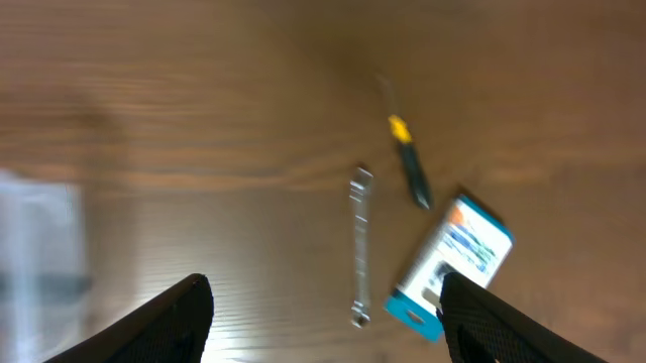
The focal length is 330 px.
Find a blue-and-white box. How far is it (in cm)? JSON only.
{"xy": [454, 263], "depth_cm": 34.6}
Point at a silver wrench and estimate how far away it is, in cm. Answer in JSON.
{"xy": [359, 242], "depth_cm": 35.2}
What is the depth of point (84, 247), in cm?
30.6
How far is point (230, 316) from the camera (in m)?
0.328
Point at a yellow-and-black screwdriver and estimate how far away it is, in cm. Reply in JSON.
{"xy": [409, 165], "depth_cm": 35.1}
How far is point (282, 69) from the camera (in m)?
0.341
